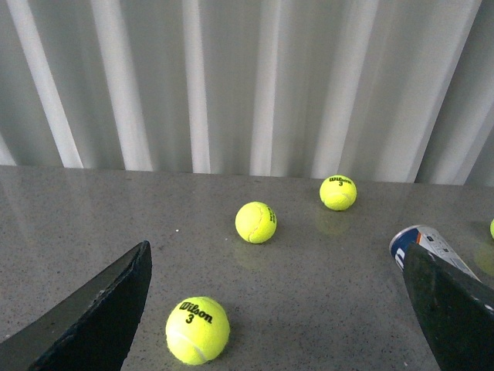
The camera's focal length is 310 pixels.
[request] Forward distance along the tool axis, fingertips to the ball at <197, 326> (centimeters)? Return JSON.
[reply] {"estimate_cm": 12.3}
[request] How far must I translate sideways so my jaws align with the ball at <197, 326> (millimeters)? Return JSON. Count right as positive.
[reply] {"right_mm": -58}
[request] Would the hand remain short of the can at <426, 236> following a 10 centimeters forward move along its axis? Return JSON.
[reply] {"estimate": true}
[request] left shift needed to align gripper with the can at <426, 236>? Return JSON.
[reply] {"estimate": false}
